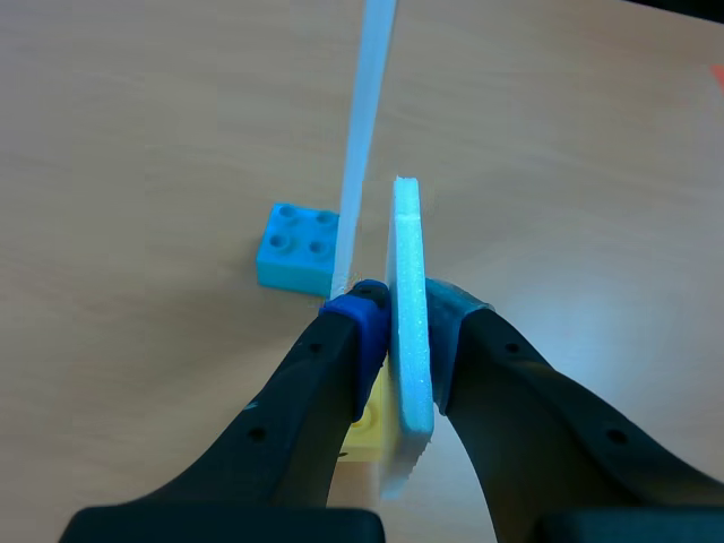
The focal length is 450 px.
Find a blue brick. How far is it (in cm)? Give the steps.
Location: (295, 257)
Endpoints: (290, 290), (305, 208)
Apparent size = √((305 - 290)² + (290 - 208)²) = 83 px
Actual size ≈ 3.5 cm
Distance = focal length · actual size / apparent size = 450 · 3.5 / 83 = 19.0 cm
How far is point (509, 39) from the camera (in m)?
0.332
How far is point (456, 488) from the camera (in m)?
0.154
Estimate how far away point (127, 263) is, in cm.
18.3
